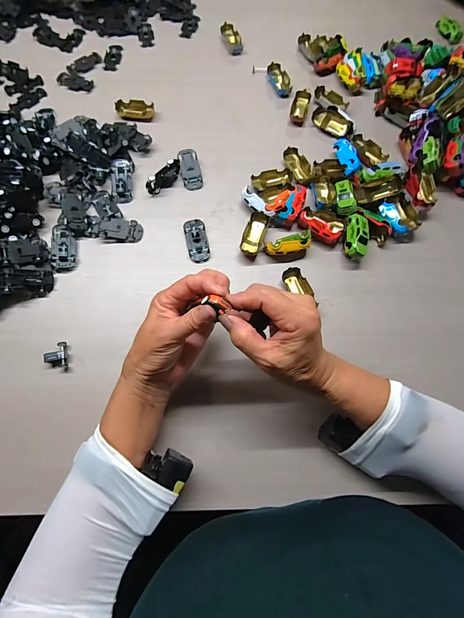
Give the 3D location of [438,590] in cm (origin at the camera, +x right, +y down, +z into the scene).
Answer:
(12.2, 16.6, 19.6)

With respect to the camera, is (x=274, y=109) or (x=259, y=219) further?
(x=274, y=109)

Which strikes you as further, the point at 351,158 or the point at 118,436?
the point at 351,158

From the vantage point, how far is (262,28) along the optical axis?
0.576m

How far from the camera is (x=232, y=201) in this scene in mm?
471

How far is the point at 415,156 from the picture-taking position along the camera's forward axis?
47.8 centimetres

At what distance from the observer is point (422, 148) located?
0.465m

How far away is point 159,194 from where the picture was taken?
472 mm

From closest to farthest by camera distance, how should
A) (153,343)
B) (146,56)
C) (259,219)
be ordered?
1. (153,343)
2. (259,219)
3. (146,56)

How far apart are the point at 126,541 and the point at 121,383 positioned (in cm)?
14.4

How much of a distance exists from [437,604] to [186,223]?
432 millimetres

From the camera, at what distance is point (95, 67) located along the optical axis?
545mm

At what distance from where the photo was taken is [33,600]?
279 millimetres

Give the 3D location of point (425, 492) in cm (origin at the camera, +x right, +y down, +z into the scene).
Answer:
(20.3, 19.1, 34.3)

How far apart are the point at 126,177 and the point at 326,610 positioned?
0.512 m

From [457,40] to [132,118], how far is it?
2.091 ft

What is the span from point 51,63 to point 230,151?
0.376m

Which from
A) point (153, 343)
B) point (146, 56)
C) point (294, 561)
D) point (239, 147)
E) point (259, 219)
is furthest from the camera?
point (146, 56)

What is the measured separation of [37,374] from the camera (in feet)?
1.295

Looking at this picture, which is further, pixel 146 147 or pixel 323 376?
pixel 146 147

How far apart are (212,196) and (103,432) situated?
349 mm

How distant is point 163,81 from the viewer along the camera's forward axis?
54.8 centimetres

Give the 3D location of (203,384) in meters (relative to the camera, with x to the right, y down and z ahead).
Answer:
(-0.035, 0.090, 0.385)
